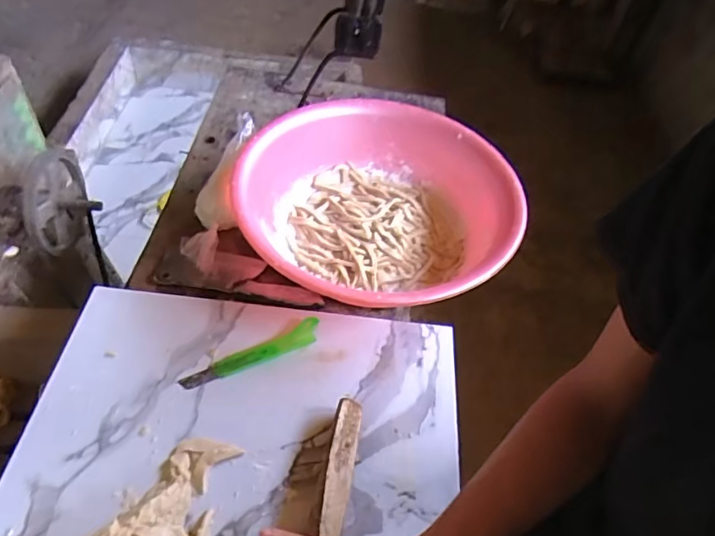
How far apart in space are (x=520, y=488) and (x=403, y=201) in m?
0.52

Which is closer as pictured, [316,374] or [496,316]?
[316,374]

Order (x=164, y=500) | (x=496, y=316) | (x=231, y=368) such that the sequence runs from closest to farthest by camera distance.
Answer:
(x=164, y=500)
(x=231, y=368)
(x=496, y=316)

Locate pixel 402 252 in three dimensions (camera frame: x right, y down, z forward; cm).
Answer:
(7.0, -2.4, 79.1)

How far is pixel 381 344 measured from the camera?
2.277 feet

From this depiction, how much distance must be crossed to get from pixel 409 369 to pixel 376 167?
38.9 centimetres

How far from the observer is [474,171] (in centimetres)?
81.4

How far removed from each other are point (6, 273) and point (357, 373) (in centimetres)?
71.8

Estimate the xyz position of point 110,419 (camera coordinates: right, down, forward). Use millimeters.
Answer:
(-286, 175, 602)

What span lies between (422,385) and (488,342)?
44.68 inches

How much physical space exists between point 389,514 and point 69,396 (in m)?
0.40

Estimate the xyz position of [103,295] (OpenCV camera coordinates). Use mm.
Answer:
(-343, 38, 699)

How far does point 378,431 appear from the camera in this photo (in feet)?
2.03

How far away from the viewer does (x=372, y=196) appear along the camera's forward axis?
864 mm

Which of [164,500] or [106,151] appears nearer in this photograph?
[164,500]

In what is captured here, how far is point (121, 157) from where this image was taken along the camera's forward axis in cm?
211.7

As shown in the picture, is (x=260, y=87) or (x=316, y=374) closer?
(x=316, y=374)

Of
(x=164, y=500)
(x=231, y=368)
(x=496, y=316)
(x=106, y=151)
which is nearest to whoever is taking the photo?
(x=164, y=500)

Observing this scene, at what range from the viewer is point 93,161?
2.02 metres

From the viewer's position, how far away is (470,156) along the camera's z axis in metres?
0.82

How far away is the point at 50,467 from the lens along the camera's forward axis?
0.56 metres

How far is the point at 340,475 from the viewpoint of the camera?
0.55 metres

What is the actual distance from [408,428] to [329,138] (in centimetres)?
48.7
